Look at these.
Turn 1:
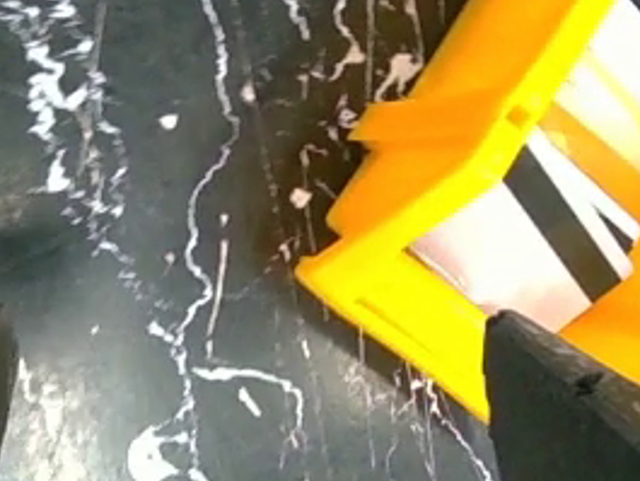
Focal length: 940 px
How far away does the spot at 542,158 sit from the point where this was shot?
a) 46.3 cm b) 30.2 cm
b)
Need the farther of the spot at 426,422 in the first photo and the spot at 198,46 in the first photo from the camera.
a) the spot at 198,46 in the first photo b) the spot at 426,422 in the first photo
b)
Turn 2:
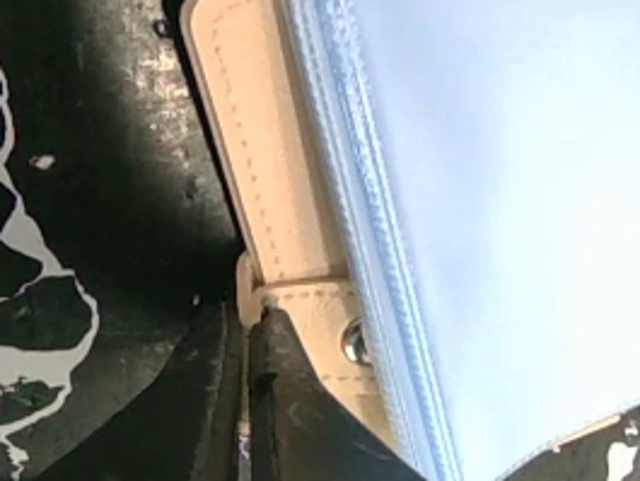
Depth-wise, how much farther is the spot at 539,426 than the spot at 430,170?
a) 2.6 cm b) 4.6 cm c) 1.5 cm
a)
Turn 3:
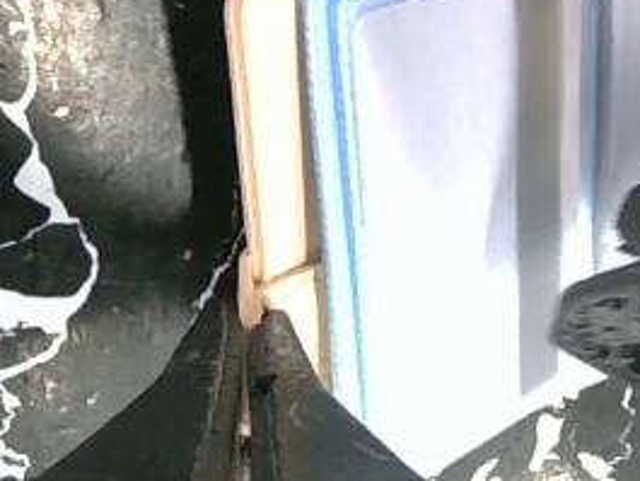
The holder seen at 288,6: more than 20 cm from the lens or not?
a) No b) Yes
a)
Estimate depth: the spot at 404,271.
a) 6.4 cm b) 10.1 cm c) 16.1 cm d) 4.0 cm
c)
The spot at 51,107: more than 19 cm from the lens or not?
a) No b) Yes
a)
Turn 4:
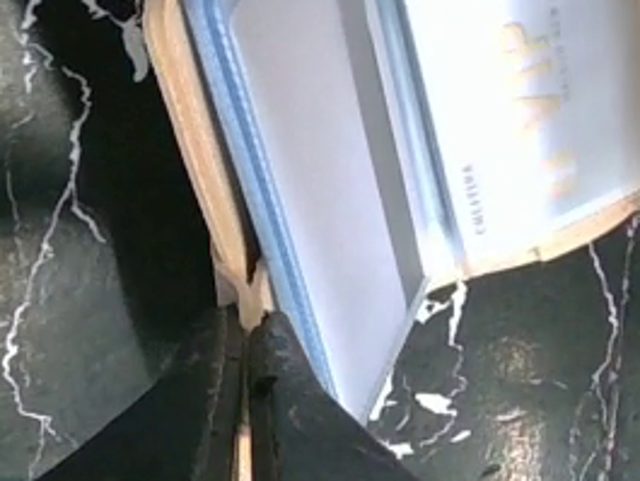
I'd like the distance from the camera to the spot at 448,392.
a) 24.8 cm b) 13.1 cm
a)
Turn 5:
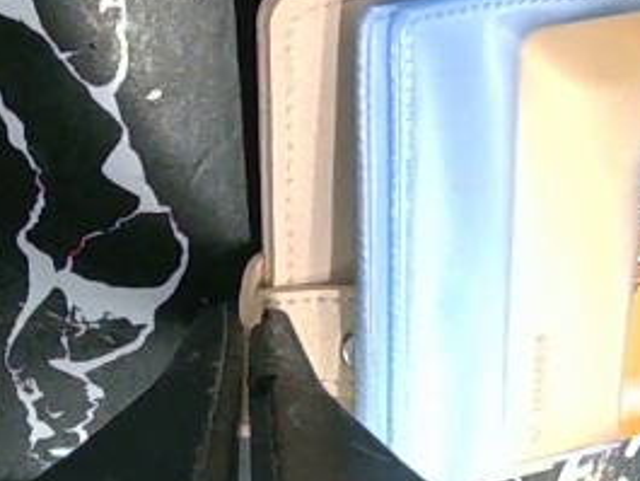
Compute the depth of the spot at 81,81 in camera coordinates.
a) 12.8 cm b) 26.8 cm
a)
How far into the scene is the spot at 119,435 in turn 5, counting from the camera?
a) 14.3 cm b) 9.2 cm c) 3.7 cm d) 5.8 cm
b)
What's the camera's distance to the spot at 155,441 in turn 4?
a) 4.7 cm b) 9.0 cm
b)
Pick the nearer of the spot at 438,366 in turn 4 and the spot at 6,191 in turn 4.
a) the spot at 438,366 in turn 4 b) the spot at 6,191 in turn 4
b)
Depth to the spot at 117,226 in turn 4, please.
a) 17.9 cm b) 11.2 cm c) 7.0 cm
a)
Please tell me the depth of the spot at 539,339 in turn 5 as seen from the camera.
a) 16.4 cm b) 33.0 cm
a)
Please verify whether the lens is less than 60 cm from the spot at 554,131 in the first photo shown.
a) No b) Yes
b)
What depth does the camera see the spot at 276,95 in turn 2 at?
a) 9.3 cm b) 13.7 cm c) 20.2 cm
b)
